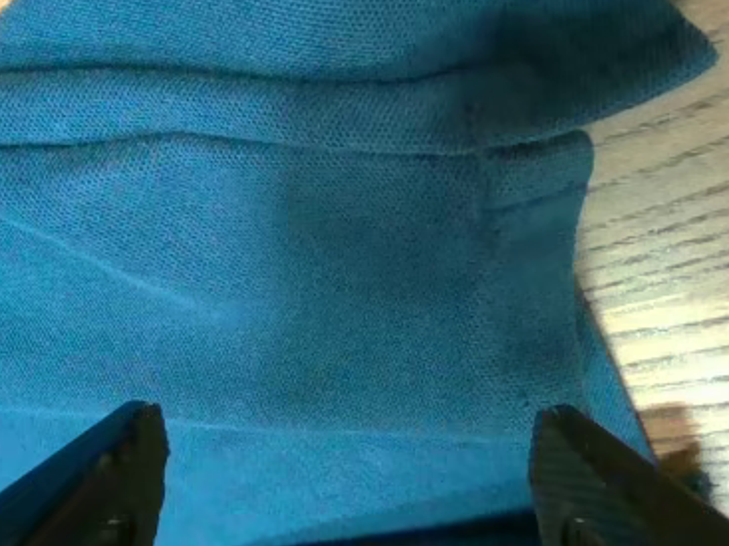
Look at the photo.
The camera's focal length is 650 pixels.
Operator: Are my fingertips within 6.2 inches of the fabric @ 217,207?
Robot: Yes.
